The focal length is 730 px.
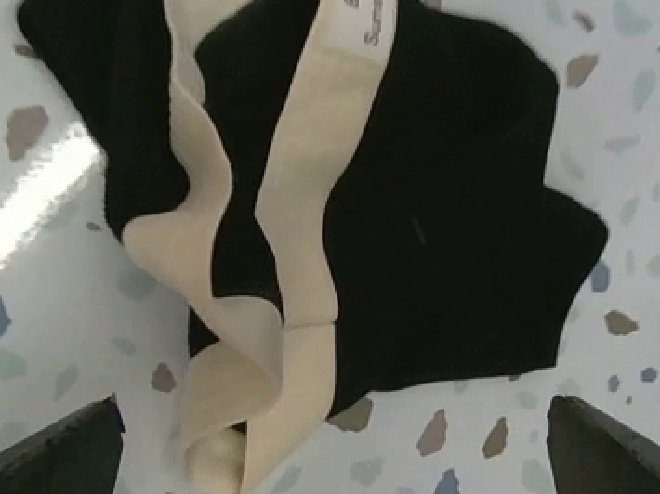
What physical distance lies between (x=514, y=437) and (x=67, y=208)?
0.21m

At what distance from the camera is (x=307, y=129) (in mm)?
256

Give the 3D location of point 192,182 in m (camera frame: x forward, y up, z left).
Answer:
(0.233, 0.020, 0.043)

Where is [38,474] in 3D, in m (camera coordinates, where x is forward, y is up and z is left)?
(0.111, -0.035, 0.044)

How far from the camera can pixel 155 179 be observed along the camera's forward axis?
0.774 ft

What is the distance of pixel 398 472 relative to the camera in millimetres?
301

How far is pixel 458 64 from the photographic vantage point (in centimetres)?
28.2

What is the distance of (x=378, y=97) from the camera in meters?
0.27

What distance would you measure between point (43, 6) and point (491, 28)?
16.4cm

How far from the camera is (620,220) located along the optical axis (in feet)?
1.10

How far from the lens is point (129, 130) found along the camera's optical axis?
0.23 meters

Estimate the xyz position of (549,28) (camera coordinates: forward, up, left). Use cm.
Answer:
(32.4, 9.8, -9.8)

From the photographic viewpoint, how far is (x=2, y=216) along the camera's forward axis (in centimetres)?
26.0

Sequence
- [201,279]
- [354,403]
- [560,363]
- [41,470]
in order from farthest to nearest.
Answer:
[560,363] → [354,403] → [201,279] → [41,470]

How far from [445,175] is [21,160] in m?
0.15

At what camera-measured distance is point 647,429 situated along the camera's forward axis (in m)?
0.34

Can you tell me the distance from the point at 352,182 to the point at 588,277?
129 mm

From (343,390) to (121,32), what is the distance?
14.6cm

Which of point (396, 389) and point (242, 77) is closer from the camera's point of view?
point (242, 77)

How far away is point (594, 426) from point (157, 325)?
190mm

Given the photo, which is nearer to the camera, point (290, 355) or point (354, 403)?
point (290, 355)

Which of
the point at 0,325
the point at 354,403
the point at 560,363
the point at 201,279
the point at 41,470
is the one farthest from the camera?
the point at 560,363
